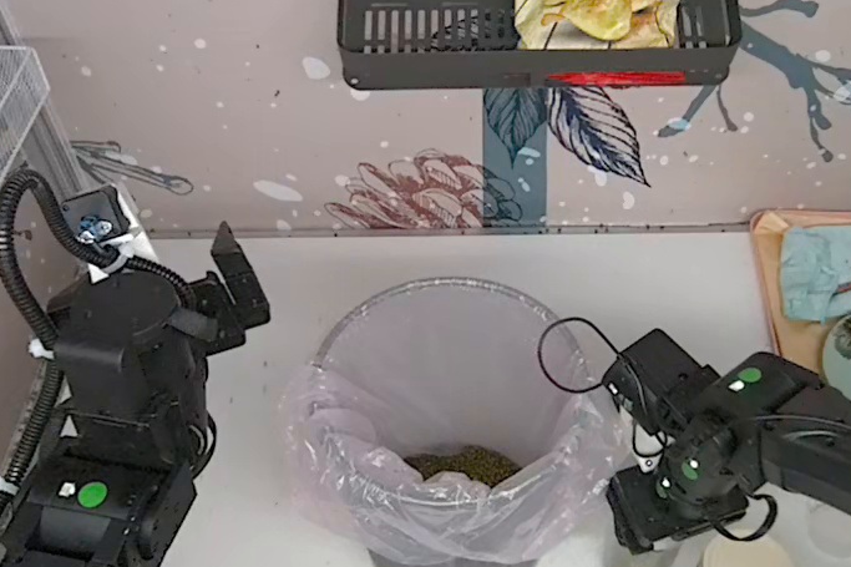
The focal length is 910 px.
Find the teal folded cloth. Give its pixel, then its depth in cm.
(834, 267), 118.5 cm
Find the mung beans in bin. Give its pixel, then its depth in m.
(476, 462), 0.997 m
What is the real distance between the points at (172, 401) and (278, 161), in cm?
71.4
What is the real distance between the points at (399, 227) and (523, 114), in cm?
24.8
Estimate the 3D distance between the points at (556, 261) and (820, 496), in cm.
66.7
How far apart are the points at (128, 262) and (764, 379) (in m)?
0.43
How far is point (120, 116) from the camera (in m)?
1.14
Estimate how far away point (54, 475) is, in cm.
50.9
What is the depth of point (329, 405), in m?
0.73
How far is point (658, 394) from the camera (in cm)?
69.1
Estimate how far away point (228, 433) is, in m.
0.65
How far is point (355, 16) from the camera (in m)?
0.97
